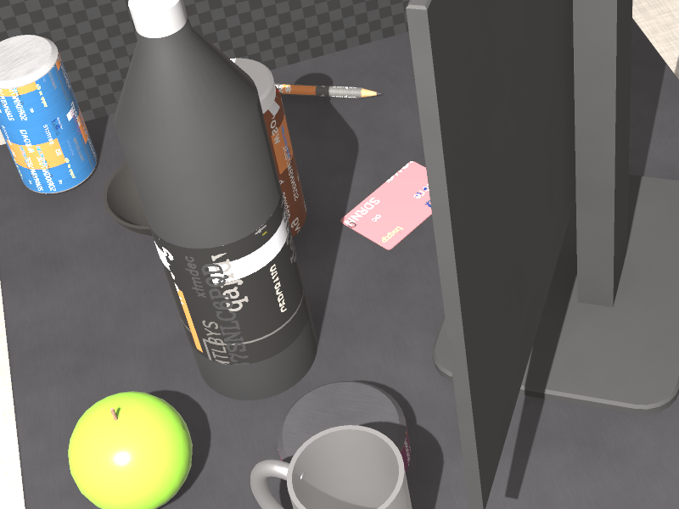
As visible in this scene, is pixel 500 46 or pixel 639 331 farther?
pixel 639 331

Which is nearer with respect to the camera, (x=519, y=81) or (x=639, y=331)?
(x=519, y=81)

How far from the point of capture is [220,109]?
2.494ft

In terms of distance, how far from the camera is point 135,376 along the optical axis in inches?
37.68

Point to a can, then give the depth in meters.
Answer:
(42, 117), 1.048 meters

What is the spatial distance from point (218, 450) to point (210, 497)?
0.037 metres

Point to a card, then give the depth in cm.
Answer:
(393, 208), 103.9 cm

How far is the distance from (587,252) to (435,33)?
0.432 m

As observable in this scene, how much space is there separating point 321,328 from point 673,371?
0.252 meters

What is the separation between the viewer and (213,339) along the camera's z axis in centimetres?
88.3

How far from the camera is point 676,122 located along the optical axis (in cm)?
106.2

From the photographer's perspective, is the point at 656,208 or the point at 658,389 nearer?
the point at 658,389

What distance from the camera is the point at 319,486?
0.794 meters

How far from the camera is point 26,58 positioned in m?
1.039

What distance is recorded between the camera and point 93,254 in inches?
41.41

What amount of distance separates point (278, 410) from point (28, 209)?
1.046 feet

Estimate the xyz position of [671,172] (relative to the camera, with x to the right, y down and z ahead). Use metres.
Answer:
(0.258, -0.064, 1.024)

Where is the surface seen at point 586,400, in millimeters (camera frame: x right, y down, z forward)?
(165, 97, 876)

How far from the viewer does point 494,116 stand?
60.4 centimetres
